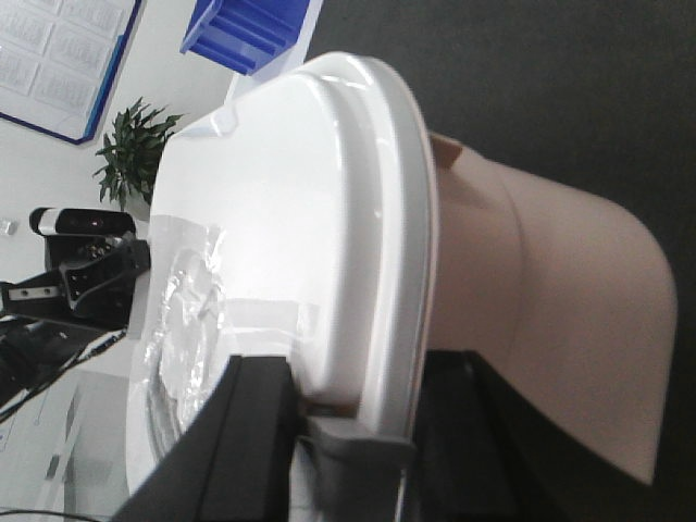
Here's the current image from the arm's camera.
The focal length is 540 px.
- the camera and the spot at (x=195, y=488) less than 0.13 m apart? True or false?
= True
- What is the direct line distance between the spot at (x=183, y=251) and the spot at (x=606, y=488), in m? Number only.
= 0.160
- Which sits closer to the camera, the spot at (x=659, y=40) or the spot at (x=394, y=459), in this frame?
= spot at (x=394, y=459)
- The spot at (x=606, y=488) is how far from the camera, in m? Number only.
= 0.076
